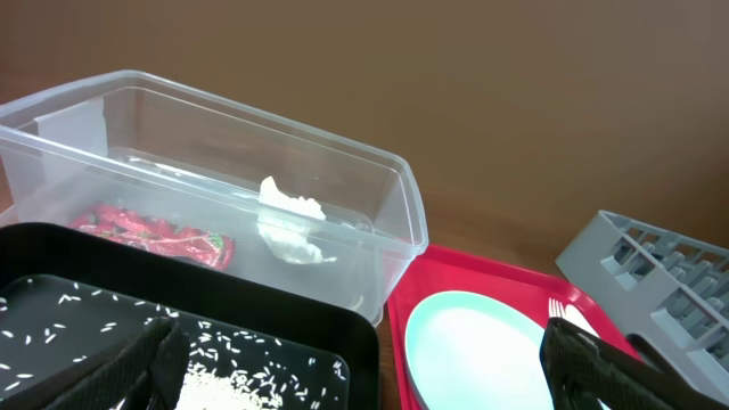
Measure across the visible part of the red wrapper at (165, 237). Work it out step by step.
True span ~ 12.7 cm
Edges: (83, 215), (232, 256)
Apparent span = sqrt((232 - 83)**2 + (256 - 215)**2) = 155 px
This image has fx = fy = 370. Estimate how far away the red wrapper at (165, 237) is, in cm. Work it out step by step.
Distance = focal length * true span / apparent span = 370 * 12.7 / 155 = 30.3 cm
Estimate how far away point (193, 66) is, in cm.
54.5
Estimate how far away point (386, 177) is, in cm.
43.3
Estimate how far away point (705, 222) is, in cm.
69.8
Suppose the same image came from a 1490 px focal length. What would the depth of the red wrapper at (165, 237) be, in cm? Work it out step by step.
Distance = focal length * true span / apparent span = 1490 * 12.7 / 155 = 122.1 cm
